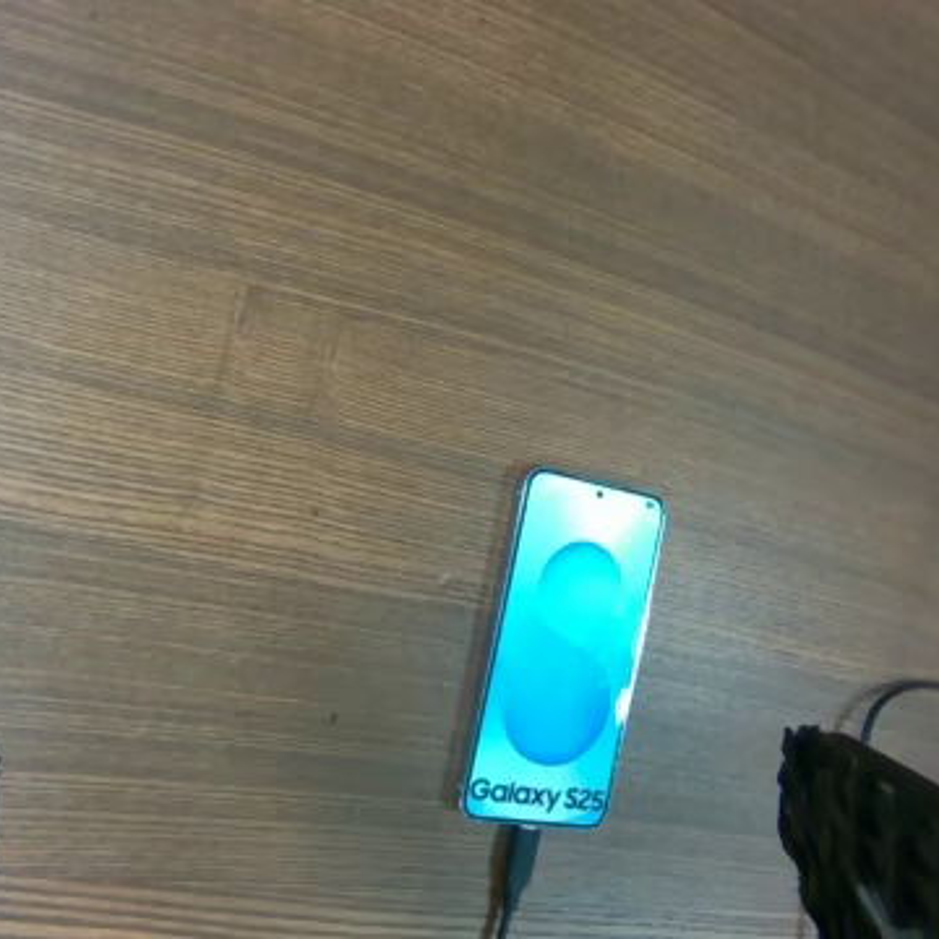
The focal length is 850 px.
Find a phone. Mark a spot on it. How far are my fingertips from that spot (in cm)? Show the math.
Where the fingertips would meet: at (395, 771), depth ≈ 9.5 cm
Phone: at (572, 614), depth ≈ 35.6 cm
Forward = object depth - fingertip depth = 35.6 - 9.5 = 26.1 cm
Right of the fingertips ≈ 7.2 cm
Down from the fingertips ≈ 2.6 cm
Distance = sqrt(forward^2 + right^2 + down^2) = sqrt(26.1^2 + 7.2^2 + 2.6^2) = 27.2 cm
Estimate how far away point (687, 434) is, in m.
0.387
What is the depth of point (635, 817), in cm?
37.8
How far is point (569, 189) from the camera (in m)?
0.364
